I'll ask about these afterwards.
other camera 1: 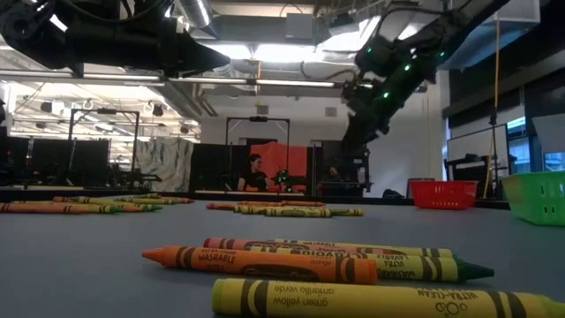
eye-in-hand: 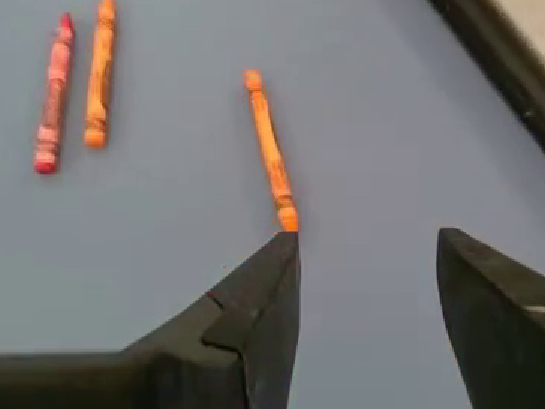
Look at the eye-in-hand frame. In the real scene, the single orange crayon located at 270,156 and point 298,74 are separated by 53mm, point to point.
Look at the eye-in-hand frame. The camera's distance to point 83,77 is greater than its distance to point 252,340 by 194mm.
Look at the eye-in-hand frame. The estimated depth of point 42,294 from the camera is 223mm.
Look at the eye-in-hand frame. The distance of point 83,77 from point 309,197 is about 134mm.
